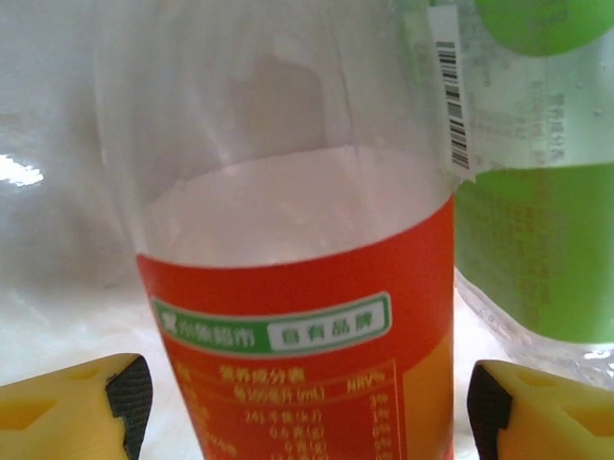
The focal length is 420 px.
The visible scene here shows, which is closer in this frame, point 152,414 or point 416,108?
point 416,108

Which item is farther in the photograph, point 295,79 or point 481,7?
point 295,79

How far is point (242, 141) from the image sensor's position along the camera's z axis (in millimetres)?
101

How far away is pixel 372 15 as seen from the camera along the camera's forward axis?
0.10 metres

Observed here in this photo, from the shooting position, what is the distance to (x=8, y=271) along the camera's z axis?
100 mm

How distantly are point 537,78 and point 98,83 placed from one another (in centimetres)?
8.4

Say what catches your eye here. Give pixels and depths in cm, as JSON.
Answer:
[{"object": "green-labelled bottle", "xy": [558, 233], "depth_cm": 7.4}, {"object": "orange-red label", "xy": [293, 328], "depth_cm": 5.5}]

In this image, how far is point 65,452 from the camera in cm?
6.3

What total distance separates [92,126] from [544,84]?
0.09 metres

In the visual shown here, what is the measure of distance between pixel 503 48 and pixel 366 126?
4.5cm

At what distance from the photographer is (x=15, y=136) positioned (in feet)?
0.29

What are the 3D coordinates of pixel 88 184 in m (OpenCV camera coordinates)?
(-0.051, -0.011, 0.096)

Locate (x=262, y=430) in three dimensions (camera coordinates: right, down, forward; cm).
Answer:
(-0.7, 3.1, 6.4)

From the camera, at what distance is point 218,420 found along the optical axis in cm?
6.7

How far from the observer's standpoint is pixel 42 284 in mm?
103

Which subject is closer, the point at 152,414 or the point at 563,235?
the point at 563,235

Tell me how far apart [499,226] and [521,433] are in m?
0.04

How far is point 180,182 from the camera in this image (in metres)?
0.10
